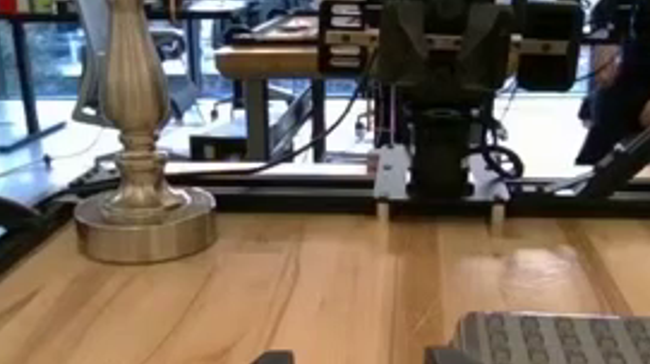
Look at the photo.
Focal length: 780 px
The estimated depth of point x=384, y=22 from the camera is 0.567m.
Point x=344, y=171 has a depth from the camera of 0.840m.
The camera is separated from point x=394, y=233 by 0.700m.
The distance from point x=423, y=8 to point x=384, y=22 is 0.031m.
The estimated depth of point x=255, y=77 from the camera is 1.961m.
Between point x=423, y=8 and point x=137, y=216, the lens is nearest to point x=423, y=8.
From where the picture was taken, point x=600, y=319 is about 0.394m away.
